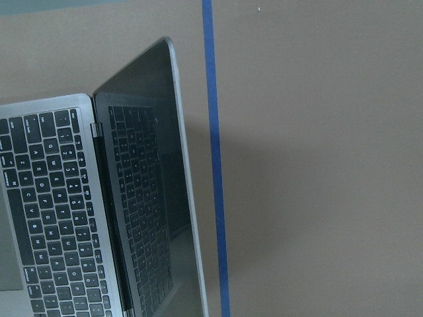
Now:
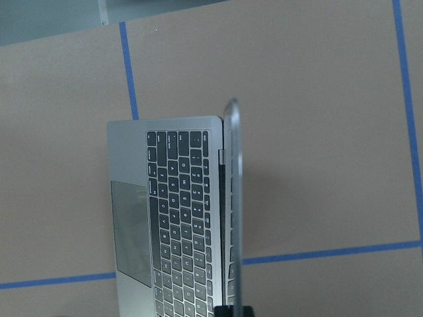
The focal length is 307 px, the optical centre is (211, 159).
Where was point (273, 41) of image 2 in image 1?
out of view
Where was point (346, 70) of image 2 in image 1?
out of view
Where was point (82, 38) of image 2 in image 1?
[144, 12]
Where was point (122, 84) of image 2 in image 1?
[199, 87]
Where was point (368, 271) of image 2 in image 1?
out of view
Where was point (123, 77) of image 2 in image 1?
[201, 77]
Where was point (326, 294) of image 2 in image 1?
out of view
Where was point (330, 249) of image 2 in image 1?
out of view
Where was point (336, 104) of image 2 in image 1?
out of view
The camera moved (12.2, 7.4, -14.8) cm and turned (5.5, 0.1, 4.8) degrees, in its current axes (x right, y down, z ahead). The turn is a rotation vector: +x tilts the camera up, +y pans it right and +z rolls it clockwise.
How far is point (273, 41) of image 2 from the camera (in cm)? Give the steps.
Match in image 1: out of view, so can't triangulate
Estimated depth ≈ 45.5 cm
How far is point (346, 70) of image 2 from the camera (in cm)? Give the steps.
Match in image 1: out of view, so can't triangulate
Estimated depth ≈ 44.4 cm
